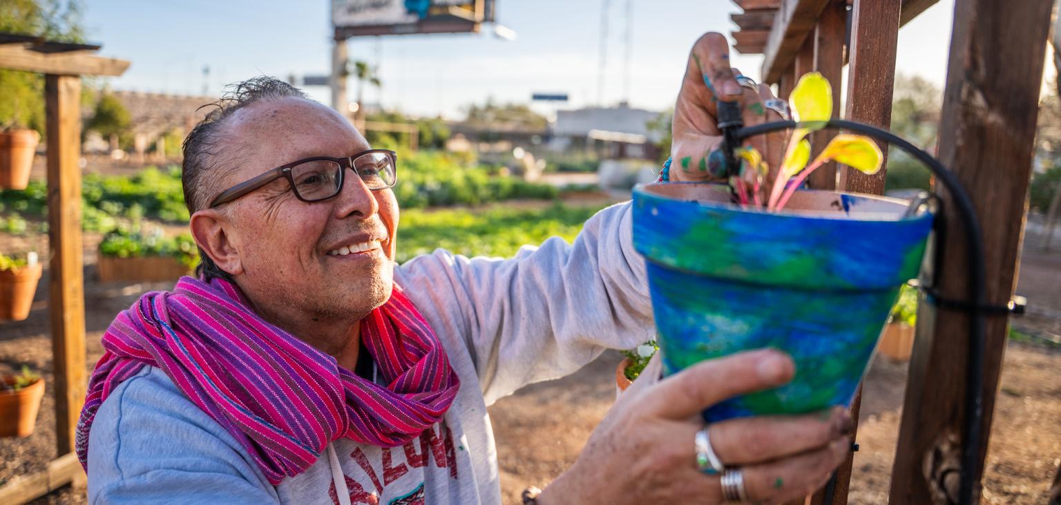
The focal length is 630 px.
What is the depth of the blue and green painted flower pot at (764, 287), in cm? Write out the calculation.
Opposite edges: (631, 220), (934, 220)
Real span: about 34.3 cm
Apparent span = 934 - 631 = 303 px
Distance from the camera = focal length * real span / apparent span = 630 * 34.3 / 303 = 71.3 cm
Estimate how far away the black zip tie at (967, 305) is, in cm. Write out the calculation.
Opposite edges: (925, 298), (1026, 308)
Real span: about 12.2 cm
Apparent span = sqrt((1026 - 925)^2 + (308 - 298)^2) = 101 px
Distance from the camera = focal length * real span / apparent span = 630 * 12.2 / 101 = 76.1 cm
